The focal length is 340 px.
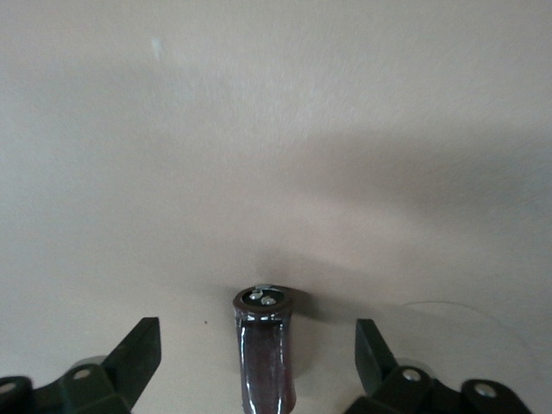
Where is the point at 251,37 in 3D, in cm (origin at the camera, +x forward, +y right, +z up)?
(15.5, -1.3, 8.0)

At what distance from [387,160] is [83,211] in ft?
0.592

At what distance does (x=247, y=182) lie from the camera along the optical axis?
17.0 cm

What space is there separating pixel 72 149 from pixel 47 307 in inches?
4.59

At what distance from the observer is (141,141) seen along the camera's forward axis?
18.3 centimetres

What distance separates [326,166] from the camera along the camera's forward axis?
157 mm

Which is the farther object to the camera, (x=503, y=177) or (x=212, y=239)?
(x=212, y=239)

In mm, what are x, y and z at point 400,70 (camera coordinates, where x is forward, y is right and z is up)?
(139, 51, 59)

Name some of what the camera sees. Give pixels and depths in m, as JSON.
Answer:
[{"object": "capacitor", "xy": [263, 345], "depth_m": 0.155}]

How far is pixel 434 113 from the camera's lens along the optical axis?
139mm

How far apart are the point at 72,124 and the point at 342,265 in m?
0.173

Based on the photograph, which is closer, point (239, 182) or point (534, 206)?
point (534, 206)

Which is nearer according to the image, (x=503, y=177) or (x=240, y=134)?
(x=503, y=177)

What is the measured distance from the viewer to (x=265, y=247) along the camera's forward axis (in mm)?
174

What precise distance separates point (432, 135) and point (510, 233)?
0.053 m

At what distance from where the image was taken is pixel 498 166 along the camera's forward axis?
136 millimetres

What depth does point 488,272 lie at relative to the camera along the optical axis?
0.476 feet

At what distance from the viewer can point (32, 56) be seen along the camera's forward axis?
0.193 meters
